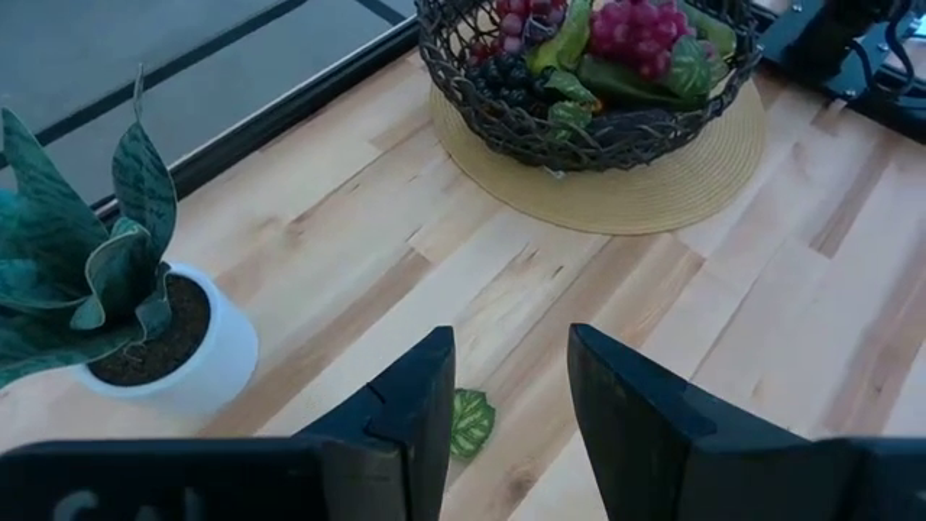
Query: In the image, to point at the small green leaf at pixel column 565, row 81, up or down for the end effector? Reply in plain English.
Result: That's a move up.
Query: whats the distance to the basket at pixel column 628, row 136 from the gripper fingers
Round it. Reply in plain English.
Result: About 32 centimetres straight-line.
Query: What is the distance between the camera and the small green leaf at pixel column 565, row 81? Round it. Reply in plain English.
Result: It's roughly 40 centimetres from the lens.
